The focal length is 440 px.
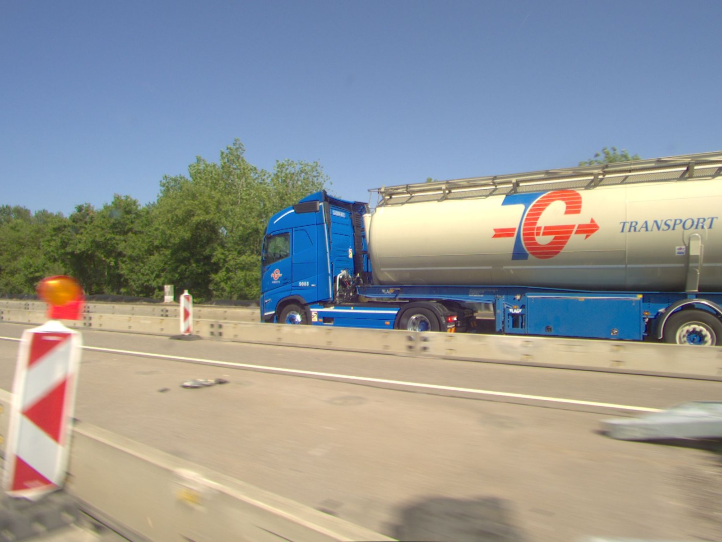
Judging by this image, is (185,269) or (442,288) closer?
(442,288)

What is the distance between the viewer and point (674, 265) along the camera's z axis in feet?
25.9

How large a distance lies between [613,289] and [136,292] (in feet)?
125

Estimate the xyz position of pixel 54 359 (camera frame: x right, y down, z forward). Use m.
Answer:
(-2.05, 0.57, 3.11)

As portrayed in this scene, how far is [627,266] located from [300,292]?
7886 millimetres

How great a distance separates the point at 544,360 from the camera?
7.83 m

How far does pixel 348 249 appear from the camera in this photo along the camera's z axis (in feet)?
40.4

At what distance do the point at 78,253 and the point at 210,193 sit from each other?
15.6m

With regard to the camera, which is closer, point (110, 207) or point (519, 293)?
point (519, 293)

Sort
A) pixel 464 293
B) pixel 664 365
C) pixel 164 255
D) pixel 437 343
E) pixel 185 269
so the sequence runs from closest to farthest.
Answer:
pixel 664 365 → pixel 437 343 → pixel 464 293 → pixel 185 269 → pixel 164 255

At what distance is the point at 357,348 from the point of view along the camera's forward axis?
992 cm

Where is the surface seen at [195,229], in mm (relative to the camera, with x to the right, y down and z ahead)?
(-12788, -3116, 35451)

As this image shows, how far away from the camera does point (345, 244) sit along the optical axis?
11.5 m

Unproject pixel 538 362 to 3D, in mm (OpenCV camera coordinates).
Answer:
(3254, 1617, 7884)

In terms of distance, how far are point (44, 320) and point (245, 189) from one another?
2212 centimetres

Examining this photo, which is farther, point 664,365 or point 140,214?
point 140,214

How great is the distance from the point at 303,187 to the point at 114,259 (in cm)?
1791

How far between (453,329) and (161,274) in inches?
1330

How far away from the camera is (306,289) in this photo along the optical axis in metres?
12.1

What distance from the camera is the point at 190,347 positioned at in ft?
35.5

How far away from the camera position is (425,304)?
11.2m

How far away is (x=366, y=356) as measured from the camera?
9.42 m

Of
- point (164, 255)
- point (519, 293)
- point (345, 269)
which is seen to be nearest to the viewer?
point (519, 293)
